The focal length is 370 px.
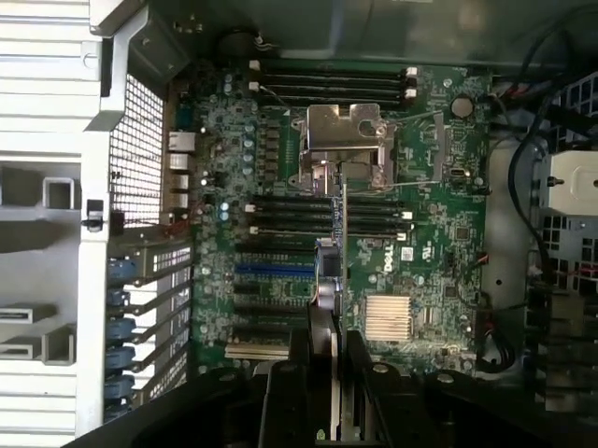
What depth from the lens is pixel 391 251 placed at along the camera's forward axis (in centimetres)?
35.9

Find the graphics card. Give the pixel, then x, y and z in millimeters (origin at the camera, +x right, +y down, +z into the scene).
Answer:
(329,279), at (13, 21, 149)

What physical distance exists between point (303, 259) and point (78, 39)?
33.0 centimetres

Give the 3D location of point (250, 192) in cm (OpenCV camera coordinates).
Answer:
(-4.6, -3.5, 36.1)

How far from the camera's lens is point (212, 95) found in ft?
1.18

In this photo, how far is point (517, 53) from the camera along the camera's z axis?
0.33 m

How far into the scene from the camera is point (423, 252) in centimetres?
35.8

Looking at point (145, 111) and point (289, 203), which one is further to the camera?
point (289, 203)

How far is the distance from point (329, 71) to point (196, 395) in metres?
0.33

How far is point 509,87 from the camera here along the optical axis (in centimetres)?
33.9

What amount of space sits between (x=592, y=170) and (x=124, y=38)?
1.108 feet

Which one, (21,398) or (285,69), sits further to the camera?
(21,398)

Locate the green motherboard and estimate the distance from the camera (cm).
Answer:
[439, 252], 35.7 cm

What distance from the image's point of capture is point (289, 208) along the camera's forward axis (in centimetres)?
35.7

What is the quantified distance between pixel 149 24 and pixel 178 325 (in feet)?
0.79

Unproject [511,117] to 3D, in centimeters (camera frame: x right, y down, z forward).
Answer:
(20.9, -10.9, 35.7)

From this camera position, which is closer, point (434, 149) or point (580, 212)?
point (580, 212)

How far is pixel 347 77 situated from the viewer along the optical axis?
0.35 m

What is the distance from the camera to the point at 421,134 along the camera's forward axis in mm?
354
